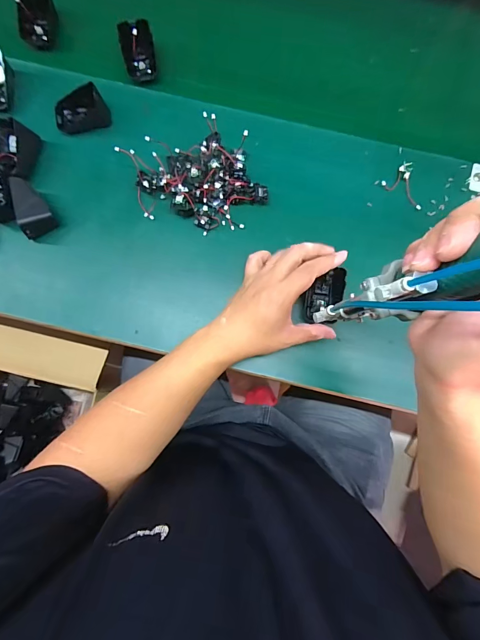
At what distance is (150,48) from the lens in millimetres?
469

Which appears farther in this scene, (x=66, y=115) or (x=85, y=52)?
(x=85, y=52)

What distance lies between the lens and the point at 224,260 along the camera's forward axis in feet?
1.486

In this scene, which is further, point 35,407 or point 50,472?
point 35,407

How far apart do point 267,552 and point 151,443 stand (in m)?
0.169

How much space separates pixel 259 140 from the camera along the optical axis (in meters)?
0.468

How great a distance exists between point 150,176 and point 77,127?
128 millimetres

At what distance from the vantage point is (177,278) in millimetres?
455

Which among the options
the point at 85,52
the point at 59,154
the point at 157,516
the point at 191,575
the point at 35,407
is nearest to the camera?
the point at 191,575

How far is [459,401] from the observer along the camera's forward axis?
21.4 cm

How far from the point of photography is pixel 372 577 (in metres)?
0.267

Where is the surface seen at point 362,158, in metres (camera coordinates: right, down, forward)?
(0.167, -0.220, 0.468)

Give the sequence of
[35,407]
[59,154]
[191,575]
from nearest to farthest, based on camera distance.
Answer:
[191,575], [59,154], [35,407]

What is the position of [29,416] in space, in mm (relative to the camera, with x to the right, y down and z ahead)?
(-488, 223, 795)

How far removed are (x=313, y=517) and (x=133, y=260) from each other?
363mm

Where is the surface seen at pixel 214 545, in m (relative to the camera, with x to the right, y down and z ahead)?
(-0.020, 0.178, 0.270)

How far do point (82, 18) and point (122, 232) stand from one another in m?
0.322

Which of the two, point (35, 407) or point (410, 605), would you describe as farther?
point (35, 407)

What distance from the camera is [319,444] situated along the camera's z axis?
1.758ft

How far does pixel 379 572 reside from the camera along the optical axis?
0.277 meters

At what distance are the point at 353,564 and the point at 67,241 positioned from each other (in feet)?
1.549

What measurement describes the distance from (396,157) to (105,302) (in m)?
0.435

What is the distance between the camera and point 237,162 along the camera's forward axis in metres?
0.455
